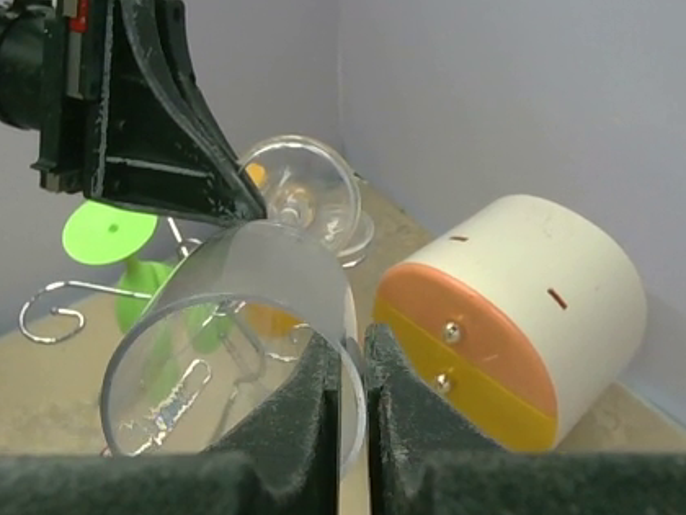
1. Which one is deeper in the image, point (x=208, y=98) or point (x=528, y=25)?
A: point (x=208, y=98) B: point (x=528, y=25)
A
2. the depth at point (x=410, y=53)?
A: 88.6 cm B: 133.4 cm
A
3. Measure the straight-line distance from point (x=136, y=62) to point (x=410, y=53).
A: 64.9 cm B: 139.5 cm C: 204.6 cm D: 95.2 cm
A
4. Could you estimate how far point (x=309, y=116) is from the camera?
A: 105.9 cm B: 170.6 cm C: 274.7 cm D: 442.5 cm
A
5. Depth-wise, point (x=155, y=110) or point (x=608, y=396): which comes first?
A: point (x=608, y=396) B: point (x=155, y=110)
B
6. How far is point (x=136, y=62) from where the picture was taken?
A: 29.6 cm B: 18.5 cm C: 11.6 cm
A
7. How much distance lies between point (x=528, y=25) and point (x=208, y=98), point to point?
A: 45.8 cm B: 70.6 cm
A
